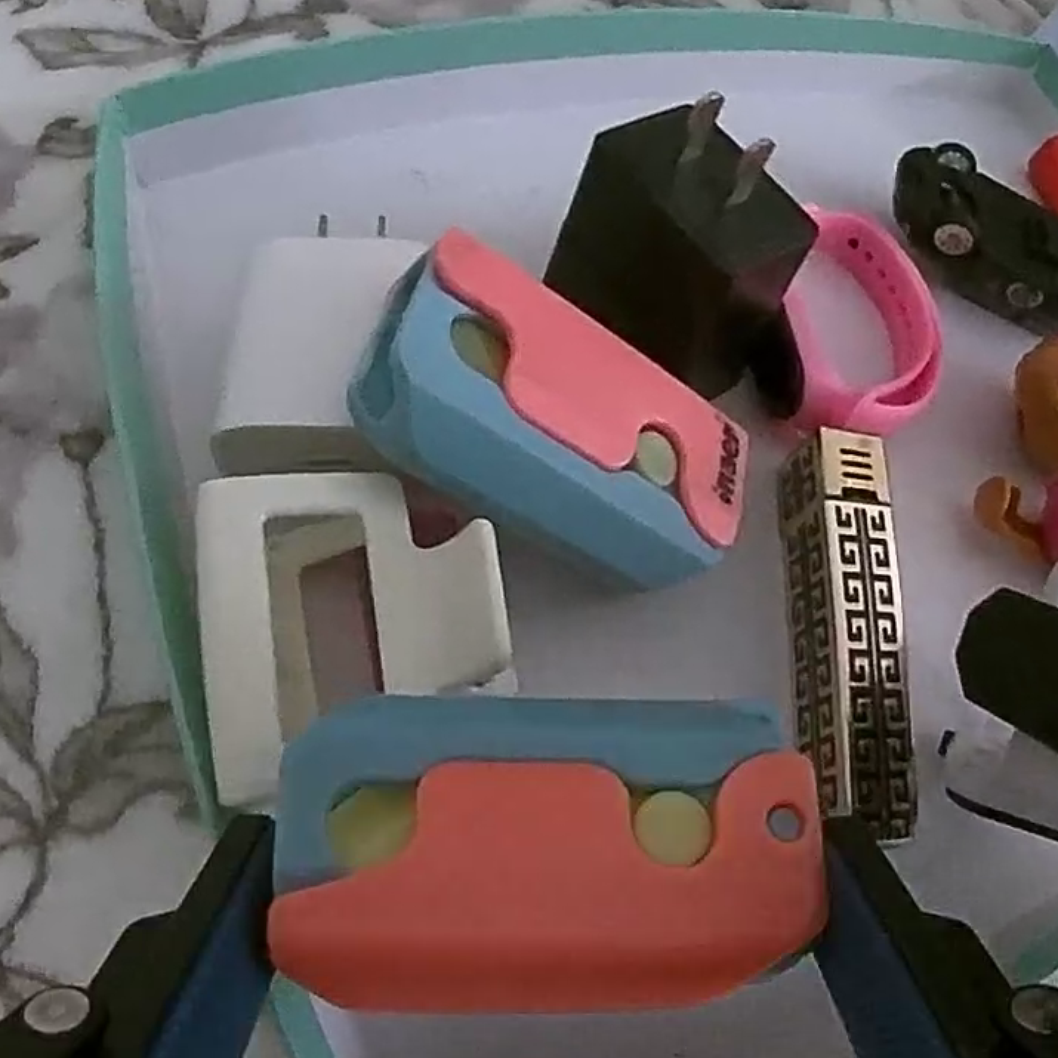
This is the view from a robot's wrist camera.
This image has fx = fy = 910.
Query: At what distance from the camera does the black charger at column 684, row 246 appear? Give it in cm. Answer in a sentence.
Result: The distance from the camera to the black charger at column 684, row 246 is 14.2 centimetres.
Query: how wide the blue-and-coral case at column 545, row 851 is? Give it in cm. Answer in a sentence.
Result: The true width of the blue-and-coral case at column 545, row 851 is 3.9 centimetres.
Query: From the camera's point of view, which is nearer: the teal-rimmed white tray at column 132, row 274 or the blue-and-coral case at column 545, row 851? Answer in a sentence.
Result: Measured from the camera, the closer of the teal-rimmed white tray at column 132, row 274 and the blue-and-coral case at column 545, row 851 is the blue-and-coral case.
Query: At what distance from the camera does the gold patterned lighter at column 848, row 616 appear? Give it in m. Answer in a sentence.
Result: The gold patterned lighter at column 848, row 616 has a depth from the camera of 0.155 metres.
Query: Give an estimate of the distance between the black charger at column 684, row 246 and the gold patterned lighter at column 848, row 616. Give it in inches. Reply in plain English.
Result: Straight-line distance, the black charger at column 684, row 246 to the gold patterned lighter at column 848, row 616: 2.8 inches.
